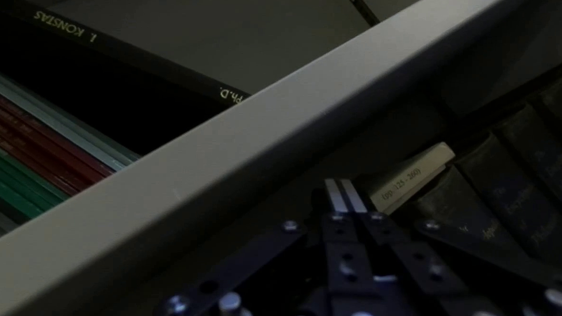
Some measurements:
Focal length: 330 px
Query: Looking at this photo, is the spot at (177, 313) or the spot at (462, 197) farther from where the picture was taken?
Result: The spot at (462, 197).
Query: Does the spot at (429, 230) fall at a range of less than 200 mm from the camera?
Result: Yes.
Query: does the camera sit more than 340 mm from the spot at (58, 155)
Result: No.
